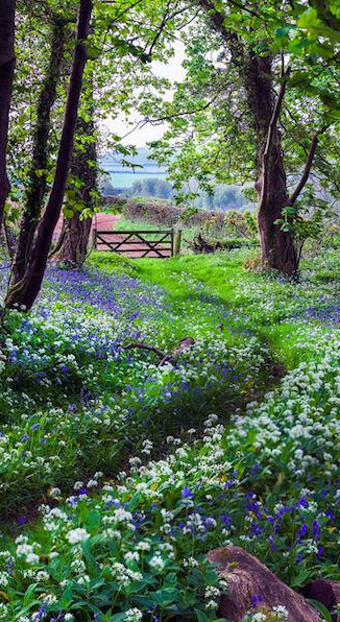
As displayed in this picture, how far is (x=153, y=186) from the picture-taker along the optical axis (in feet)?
239

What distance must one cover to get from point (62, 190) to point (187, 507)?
24.5 ft

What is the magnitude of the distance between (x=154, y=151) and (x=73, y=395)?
44.0ft

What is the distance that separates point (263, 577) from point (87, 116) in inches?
562

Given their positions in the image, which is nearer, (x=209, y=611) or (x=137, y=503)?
(x=209, y=611)

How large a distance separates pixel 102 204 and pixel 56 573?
947 cm

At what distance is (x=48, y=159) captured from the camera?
520 inches

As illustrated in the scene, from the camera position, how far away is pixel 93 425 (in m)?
7.13

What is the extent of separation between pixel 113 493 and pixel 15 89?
31.0ft

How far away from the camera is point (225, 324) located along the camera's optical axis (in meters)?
13.1

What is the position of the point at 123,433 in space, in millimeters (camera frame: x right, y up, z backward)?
(-561, -1480, -7268)

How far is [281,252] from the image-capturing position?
21.6m

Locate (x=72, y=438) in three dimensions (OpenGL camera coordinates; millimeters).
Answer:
(-1077, -1410, -6642)

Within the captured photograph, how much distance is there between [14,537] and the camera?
5.16 meters

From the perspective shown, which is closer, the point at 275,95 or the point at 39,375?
the point at 39,375

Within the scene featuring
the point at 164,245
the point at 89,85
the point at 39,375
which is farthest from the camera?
the point at 164,245

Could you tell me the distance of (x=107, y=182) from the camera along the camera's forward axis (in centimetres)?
2013

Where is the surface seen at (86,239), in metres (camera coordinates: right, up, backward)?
(-2.98, 2.54, -21.23)

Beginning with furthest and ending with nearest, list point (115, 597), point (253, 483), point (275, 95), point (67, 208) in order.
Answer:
point (275, 95), point (67, 208), point (253, 483), point (115, 597)

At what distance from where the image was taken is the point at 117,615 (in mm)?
3426

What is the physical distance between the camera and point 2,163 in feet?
27.0

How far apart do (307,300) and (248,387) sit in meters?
7.43

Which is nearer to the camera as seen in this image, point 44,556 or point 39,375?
point 44,556
